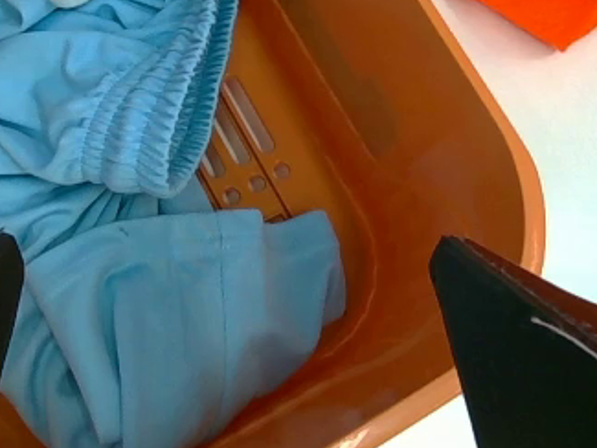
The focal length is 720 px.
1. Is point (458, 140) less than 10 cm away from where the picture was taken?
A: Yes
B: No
B
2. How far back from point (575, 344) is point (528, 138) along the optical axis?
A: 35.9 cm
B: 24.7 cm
A
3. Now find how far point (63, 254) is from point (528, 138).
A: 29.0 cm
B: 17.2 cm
A
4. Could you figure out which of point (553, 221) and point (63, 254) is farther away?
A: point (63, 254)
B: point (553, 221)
B
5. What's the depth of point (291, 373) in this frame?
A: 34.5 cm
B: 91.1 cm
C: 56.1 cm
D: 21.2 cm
A
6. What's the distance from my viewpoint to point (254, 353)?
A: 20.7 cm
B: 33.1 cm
B
